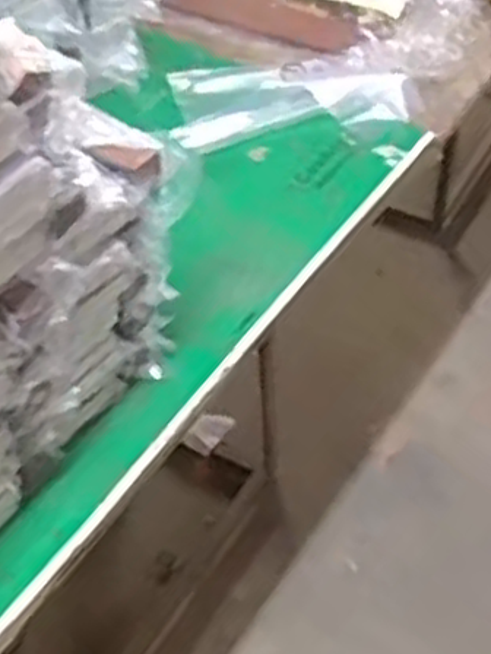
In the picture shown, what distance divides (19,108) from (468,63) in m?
0.755

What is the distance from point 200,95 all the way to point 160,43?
0.117 metres

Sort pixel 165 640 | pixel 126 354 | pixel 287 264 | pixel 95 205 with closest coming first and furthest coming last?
pixel 95 205, pixel 126 354, pixel 287 264, pixel 165 640

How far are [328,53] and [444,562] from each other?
783 mm

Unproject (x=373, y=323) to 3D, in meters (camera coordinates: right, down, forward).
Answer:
(0.246, -0.007, 1.869)

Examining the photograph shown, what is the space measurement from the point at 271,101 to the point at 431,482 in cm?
68.4

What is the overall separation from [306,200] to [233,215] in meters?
0.098

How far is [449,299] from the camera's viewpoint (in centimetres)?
183.0

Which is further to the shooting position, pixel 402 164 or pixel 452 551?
pixel 452 551

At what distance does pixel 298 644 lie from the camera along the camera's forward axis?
138.4 centimetres

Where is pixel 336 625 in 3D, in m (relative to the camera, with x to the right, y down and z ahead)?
(0.135, 0.439, 1.423)

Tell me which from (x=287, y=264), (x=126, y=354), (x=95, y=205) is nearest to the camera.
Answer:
(x=95, y=205)

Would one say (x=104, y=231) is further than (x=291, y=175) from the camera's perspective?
No

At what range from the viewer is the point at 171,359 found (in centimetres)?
92.7

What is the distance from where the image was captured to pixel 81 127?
0.802 meters

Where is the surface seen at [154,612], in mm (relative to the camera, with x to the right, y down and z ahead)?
(-132, 415, 1425)

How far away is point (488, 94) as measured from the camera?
2.080 m

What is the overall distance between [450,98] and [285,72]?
20.4cm

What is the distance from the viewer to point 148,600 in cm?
142.9

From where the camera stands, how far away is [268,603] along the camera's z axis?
1.410m

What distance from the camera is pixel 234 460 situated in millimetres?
1529

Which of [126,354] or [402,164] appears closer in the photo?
[126,354]

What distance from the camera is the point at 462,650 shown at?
142.1cm
